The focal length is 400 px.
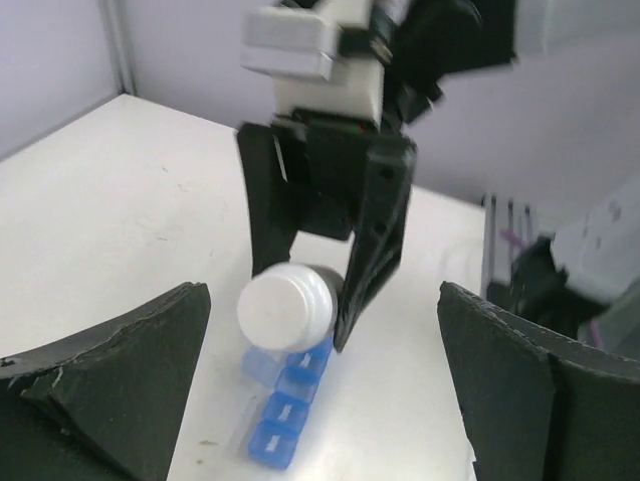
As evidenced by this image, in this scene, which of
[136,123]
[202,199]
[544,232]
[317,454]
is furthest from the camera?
[136,123]

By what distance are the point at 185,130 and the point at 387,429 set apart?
57.6cm

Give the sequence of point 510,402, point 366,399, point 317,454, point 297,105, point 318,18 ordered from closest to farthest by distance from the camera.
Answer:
1. point 510,402
2. point 318,18
3. point 297,105
4. point 317,454
5. point 366,399

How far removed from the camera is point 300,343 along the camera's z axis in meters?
0.20

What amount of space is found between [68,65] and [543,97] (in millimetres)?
760

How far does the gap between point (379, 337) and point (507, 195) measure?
402 mm

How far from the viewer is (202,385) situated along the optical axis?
385mm

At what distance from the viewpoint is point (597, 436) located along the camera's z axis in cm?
6.1

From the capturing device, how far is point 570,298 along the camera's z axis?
0.35 metres

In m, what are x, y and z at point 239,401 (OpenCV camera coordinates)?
(-0.078, 0.156, 0.379)

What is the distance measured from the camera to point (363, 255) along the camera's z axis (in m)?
0.22

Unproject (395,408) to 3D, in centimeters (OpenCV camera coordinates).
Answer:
(7.7, 17.0, 39.7)

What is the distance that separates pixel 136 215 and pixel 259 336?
1.318 feet

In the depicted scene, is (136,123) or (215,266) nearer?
(215,266)

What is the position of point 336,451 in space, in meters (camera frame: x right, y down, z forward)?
(0.015, 0.195, 0.360)

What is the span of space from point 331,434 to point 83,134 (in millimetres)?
602

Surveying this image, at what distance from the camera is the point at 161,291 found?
455mm

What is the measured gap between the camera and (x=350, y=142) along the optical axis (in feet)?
0.69

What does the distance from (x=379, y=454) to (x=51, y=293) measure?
1.266 ft

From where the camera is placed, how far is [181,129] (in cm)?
69.4

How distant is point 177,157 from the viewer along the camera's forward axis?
63.6 centimetres

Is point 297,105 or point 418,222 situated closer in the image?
point 297,105

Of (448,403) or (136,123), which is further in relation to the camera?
(136,123)
